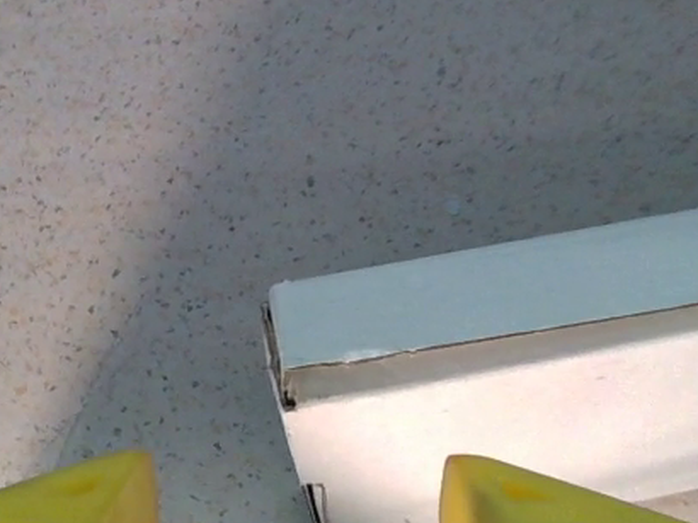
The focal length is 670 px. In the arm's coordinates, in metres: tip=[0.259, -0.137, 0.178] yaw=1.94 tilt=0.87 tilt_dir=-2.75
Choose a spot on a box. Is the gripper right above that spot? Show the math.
Box: at (634, 360)
Spot straight below the gripper: (310, 508)
Gap right in the picture ≈ 0.072 m
Gap up in the picture ≈ 0.029 m
Picture right, in the arm's axes = (cos(yaw), sin(yaw)) = (cos(1.94), sin(1.94)) = (-0.361, 0.933)
Picture up, in the arm's axes = (-sin(yaw), cos(yaw)) = (-0.933, -0.361)
Move = gap right * picture right + gap up * picture up = 0.072 * (-0.361, 0.933) + 0.029 * (-0.933, -0.361) = (-0.053, 0.057) m
Target = tip + move = (0.259, -0.137) + (-0.053, 0.057) = (0.206, -0.080) m
Length of the move = sqrt((-0.053)^2 + 0.057^2) = 0.078 m
Lined up (within 0.02 m)? 0.078 >= 0.02, so no
